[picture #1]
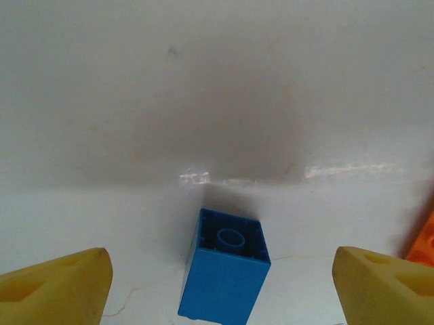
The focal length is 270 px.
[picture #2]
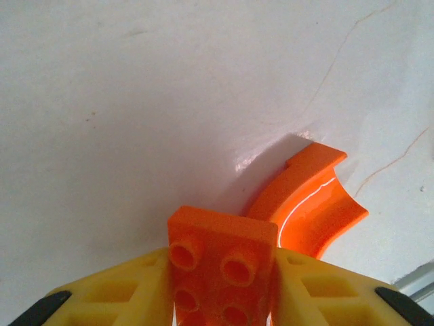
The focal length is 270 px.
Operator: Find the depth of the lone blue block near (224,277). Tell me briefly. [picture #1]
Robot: It's 0.110 m away.
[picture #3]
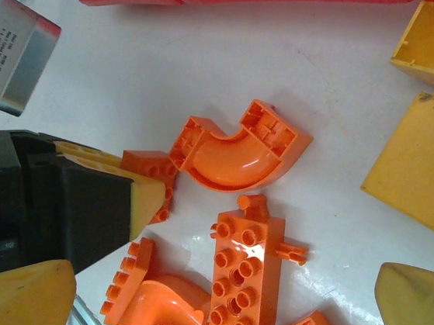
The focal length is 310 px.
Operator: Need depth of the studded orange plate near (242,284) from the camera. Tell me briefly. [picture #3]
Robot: Roughly 0.157 m from the viewpoint.
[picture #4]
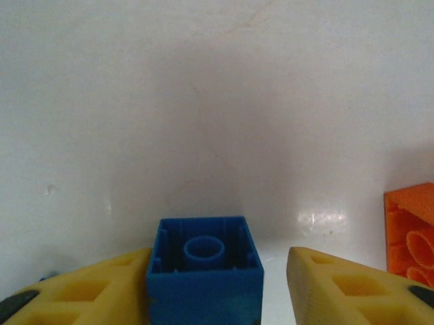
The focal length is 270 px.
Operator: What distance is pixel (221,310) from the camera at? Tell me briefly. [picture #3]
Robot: It's 0.162 m away.
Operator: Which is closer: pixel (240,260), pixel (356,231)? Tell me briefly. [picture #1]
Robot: Pixel (240,260) is closer to the camera.
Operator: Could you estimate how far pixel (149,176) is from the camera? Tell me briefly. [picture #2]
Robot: Around 0.095 m.
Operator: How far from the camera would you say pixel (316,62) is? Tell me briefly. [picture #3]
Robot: Roughly 0.154 m.
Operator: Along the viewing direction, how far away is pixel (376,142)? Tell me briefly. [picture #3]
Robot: That's 0.136 m.
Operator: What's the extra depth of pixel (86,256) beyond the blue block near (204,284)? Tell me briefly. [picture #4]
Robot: I'd say 0.031 m.
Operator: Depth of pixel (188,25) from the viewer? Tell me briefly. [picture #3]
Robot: I'd say 0.213 m.
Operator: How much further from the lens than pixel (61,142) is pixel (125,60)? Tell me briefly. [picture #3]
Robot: Pixel (125,60) is farther by 0.074 m.
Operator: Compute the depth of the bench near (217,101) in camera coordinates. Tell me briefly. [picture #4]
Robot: Depth: 0.089 m.
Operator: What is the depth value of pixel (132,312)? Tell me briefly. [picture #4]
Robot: 0.070 m from the camera.
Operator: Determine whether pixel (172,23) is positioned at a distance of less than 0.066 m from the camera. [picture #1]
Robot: No.
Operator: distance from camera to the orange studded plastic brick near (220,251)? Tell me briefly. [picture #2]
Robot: It's about 0.075 m away.
